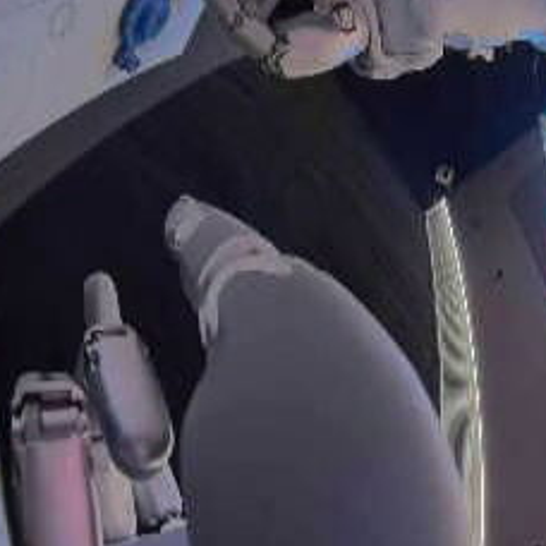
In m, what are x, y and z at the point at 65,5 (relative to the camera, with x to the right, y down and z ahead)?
(-0.123, -0.150, 0.161)

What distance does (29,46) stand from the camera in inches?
6.05

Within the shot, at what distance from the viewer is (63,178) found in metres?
0.319

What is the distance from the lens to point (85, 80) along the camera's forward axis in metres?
0.242

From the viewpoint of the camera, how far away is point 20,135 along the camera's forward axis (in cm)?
19.9

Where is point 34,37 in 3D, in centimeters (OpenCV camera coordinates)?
(-14.0, -13.1, 15.3)

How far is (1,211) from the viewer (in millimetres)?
242

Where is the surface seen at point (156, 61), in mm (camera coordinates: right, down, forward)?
(-132, -219, 364)

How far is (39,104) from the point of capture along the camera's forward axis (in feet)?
0.657

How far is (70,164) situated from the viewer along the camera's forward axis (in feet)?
1.087

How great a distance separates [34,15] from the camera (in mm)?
141

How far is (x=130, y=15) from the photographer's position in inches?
9.00
